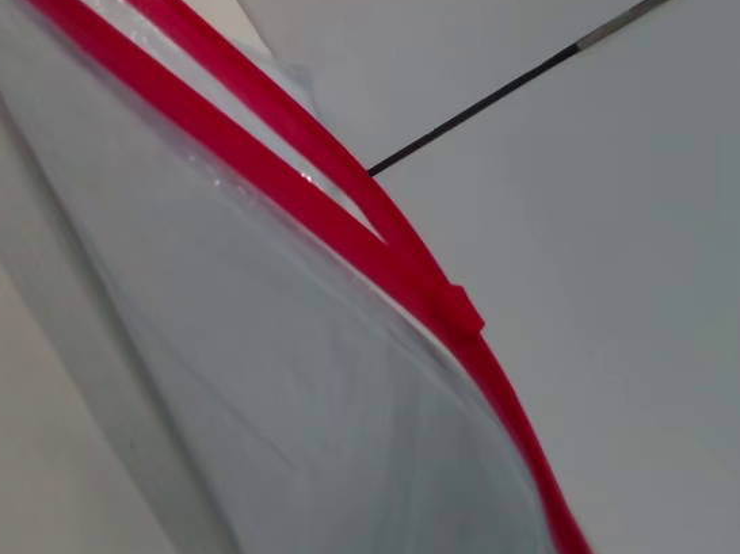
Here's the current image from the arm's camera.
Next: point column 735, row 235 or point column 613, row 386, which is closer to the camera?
point column 735, row 235

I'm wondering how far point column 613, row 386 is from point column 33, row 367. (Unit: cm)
27.4 cm

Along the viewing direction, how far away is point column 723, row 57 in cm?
31.6 cm

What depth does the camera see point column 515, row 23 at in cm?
33.9 cm

